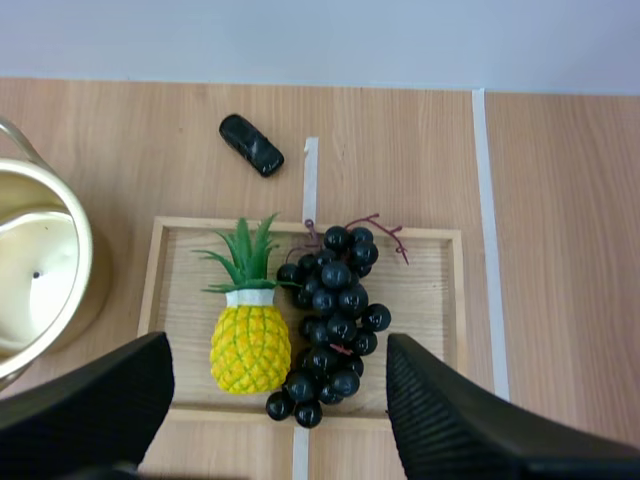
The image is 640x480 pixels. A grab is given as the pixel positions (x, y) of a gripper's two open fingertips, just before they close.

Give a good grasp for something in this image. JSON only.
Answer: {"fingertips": [[233, 166], [271, 131]]}

